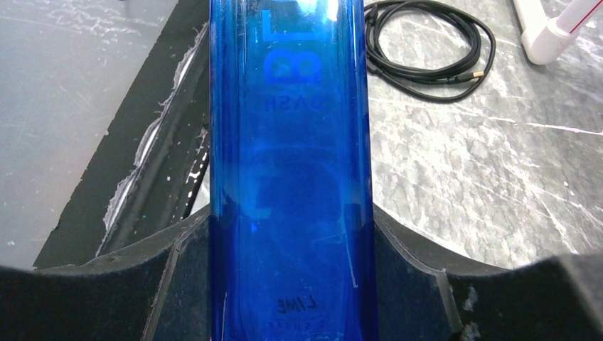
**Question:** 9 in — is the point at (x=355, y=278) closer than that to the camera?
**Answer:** Yep.

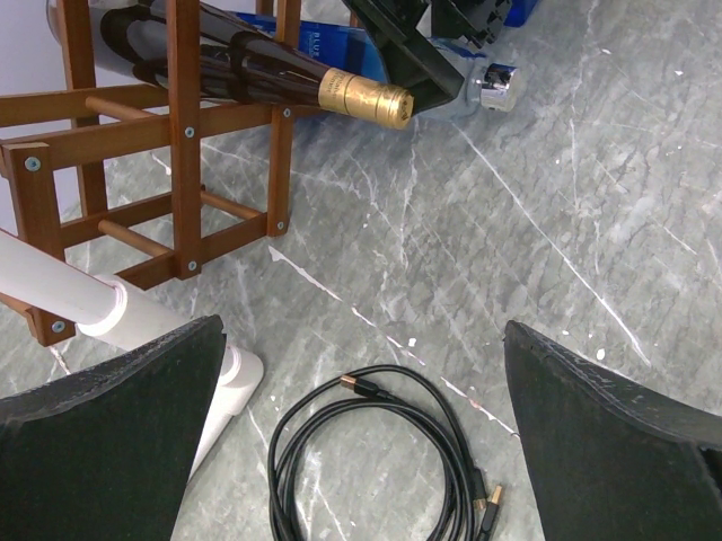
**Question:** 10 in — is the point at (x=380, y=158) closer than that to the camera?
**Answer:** Nope.

